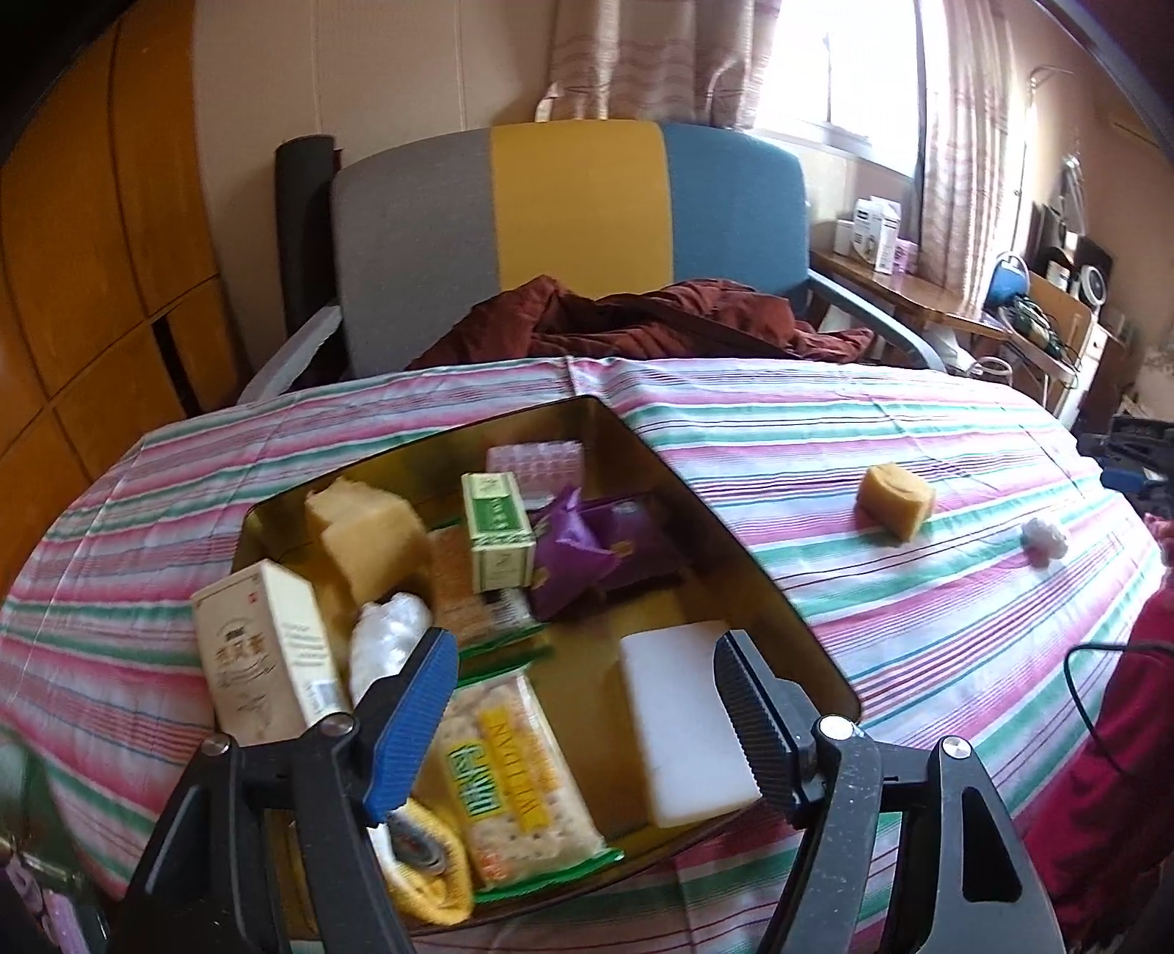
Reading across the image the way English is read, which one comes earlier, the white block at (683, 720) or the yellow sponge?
The white block
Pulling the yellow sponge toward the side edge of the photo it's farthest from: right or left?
Left
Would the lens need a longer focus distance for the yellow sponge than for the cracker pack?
Yes
